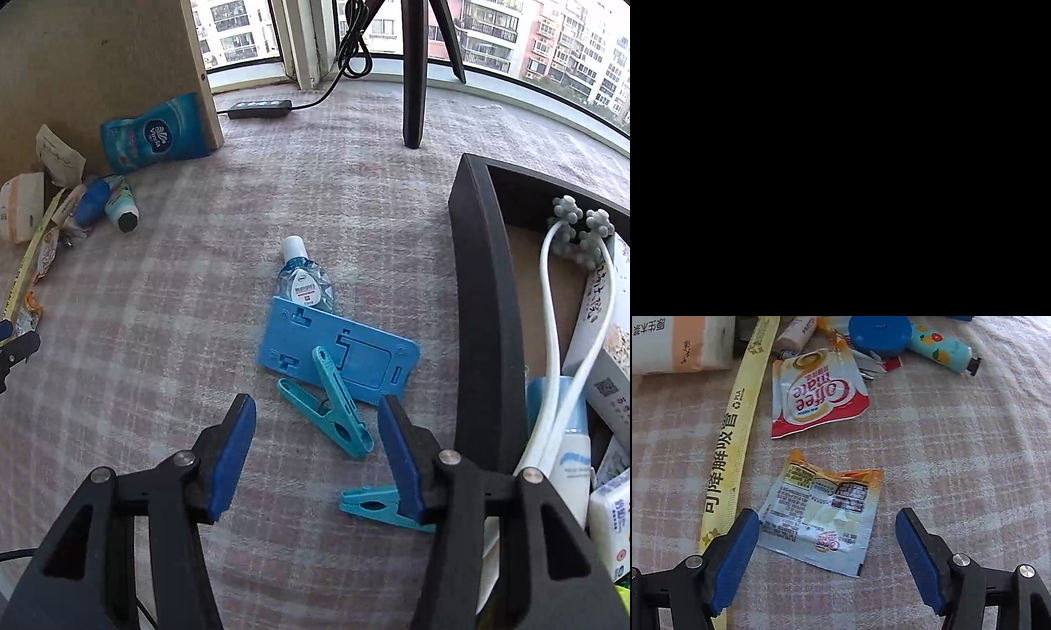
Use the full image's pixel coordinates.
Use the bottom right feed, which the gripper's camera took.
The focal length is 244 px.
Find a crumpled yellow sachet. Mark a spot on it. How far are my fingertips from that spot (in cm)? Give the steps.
Where the fingertips would meet: pixel (827, 510), depth ≈ 13.1 cm
Crumpled yellow sachet: pixel (821, 518), depth ≈ 12.4 cm
Forward = object depth − fingertip depth = 12.4 − 13.1 = -0.7 cm
Right of the fingertips ≈ -0.3 cm
Down from the fingertips ≈ 0.3 cm
Straight-line distance = √(forward² + right² + down²) = √((-0.7)² + (-0.3)² + 0.3²) = 0.8 cm
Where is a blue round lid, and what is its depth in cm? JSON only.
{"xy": [879, 330], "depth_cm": 16.5}
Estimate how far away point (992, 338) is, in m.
0.196
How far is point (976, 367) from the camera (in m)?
0.158
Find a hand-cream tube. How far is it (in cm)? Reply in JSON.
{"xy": [943, 347], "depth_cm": 16.2}
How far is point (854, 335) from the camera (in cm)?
16.7
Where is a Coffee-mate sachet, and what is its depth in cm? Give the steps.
Position in the image: (815, 394)
Opposite edges: (772, 398), (861, 374)
Size in pixels = √((861 − 772)² + (398 − 374)²) = 92 px
Actual size ≈ 5.9 cm
Distance = focal length × actual size / size in pixels = 244 × 5.9 / 92 = 15.6 cm
